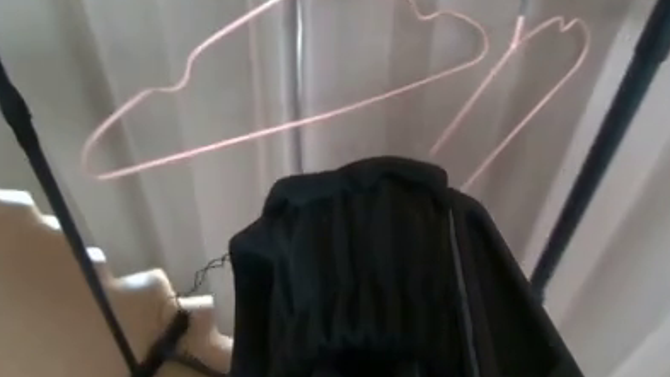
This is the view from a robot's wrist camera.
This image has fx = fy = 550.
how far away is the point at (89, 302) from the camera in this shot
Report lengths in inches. about 62.0 in
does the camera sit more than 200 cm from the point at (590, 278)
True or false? false
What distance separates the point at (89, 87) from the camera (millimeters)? about 1107 mm
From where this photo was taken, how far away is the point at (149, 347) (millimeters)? about 1476 mm
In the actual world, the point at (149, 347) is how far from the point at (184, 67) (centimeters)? about 84.3 cm
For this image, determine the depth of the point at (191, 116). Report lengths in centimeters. about 100.2 cm
